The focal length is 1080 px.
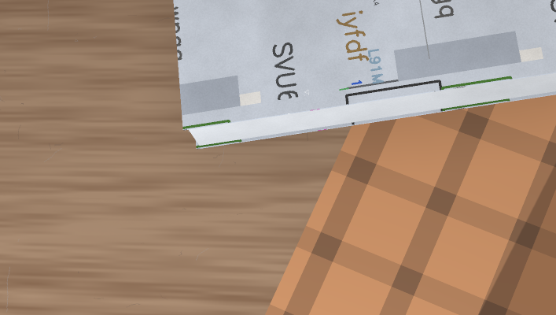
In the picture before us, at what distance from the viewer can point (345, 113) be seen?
1.934 ft

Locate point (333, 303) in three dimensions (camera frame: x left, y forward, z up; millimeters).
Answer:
(-30, 573, -77)

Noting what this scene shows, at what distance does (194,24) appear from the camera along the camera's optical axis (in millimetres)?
603

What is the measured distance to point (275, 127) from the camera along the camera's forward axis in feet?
1.962

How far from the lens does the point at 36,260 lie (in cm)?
60.9

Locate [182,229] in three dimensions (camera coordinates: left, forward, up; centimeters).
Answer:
(5.3, 60.1, -4.0)

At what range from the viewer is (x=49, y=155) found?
2.061 ft

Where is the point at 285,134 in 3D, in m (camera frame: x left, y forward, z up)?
(-0.004, 0.607, 0.013)

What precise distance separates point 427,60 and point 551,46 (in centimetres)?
6.5

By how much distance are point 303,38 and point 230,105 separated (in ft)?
0.178

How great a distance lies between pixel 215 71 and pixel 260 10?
43mm

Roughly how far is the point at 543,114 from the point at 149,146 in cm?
22.2

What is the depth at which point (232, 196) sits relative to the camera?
602 mm

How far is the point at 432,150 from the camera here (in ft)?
1.940

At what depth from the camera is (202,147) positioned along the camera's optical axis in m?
0.612

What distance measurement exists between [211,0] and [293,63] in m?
0.063

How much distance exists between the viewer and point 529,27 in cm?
57.1
